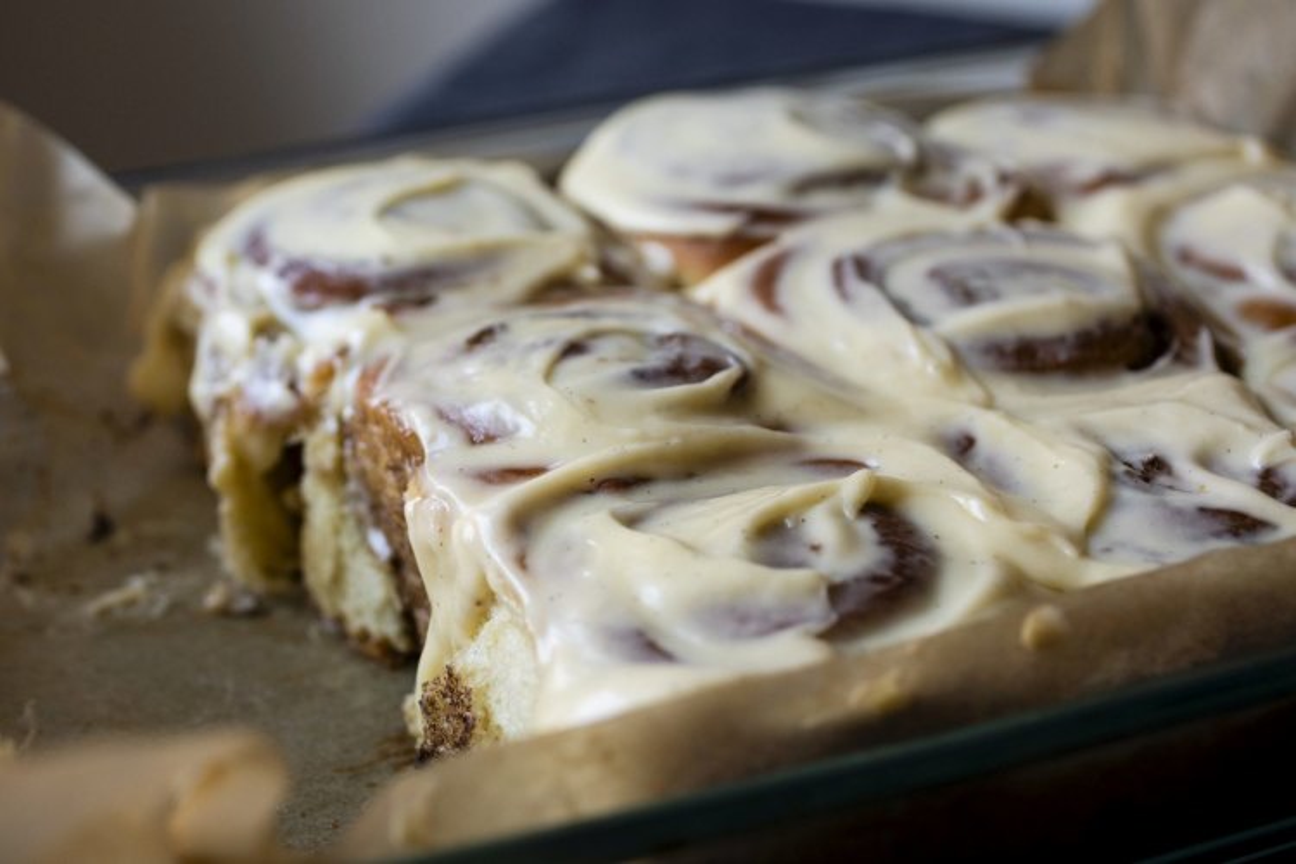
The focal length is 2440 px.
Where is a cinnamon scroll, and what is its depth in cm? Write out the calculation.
Position in the image: (322, 334)
Edges: (239, 579), (432, 161)
Size in the image = √((432 − 239)² + (579 − 161)²) = 460 px
Physical size ≈ 6.5 cm
Distance = focal length × physical size / size in the image = 2440 × 6.5 / 460 = 34.5 cm
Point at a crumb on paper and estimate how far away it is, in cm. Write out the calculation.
Position in the image: (130, 598)
Edges: (82, 609), (163, 593)
Size in the image = √((163 − 82)² + (609 − 593)²) = 83 px
Physical size ≈ 1.2 cm
Distance = focal length × physical size / size in the image = 2440 × 1.2 / 83 = 35.3 cm
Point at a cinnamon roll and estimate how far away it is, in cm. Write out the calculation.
Position in the image: (664, 515)
Edges: (374, 489), (1110, 567)
Size in the image = √((1110 − 374)² + (567 − 489)²) = 740 px
Physical size ≈ 8.6 cm
Distance = focal length × physical size / size in the image = 2440 × 8.6 / 740 = 28.4 cm
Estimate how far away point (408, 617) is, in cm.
33.3
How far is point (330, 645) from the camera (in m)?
0.340
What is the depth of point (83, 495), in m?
0.368
